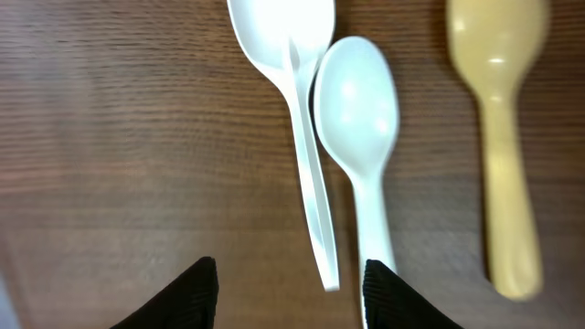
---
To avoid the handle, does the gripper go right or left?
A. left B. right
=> A.
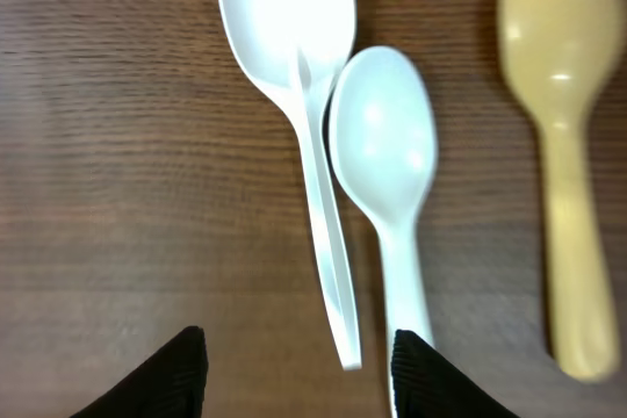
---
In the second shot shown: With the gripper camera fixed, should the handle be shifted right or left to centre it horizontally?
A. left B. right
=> A.
